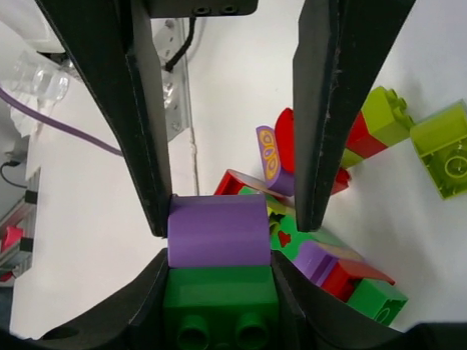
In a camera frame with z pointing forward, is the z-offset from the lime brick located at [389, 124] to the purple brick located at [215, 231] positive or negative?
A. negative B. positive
A
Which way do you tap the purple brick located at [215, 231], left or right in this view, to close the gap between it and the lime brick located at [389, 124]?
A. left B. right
B
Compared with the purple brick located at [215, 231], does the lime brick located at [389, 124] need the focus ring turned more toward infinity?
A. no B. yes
B
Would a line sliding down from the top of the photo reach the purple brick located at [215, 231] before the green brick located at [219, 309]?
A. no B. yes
B
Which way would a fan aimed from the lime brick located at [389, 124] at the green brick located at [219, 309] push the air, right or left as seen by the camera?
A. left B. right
A
